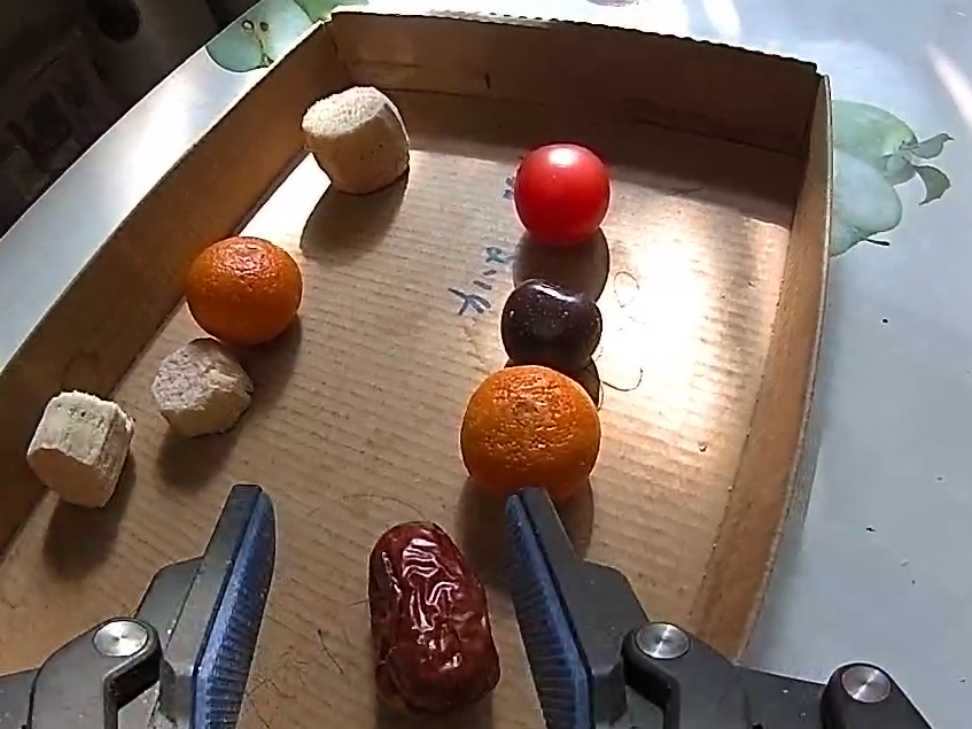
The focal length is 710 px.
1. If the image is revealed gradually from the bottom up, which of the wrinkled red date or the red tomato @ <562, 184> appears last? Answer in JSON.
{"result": "the red tomato"}
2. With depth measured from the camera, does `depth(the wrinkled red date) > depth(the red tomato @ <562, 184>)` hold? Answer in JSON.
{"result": "no"}
